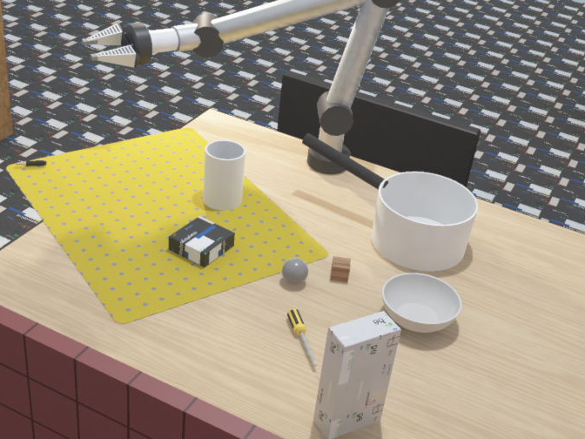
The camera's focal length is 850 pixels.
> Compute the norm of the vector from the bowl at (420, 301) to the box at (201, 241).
37 centimetres
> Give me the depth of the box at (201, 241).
139 centimetres
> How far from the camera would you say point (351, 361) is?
104 centimetres
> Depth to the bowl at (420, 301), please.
135 centimetres
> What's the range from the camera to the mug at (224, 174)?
148 centimetres
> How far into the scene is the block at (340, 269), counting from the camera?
137 centimetres
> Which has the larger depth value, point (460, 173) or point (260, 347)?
Point (460, 173)
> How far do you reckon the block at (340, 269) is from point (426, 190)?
27 centimetres
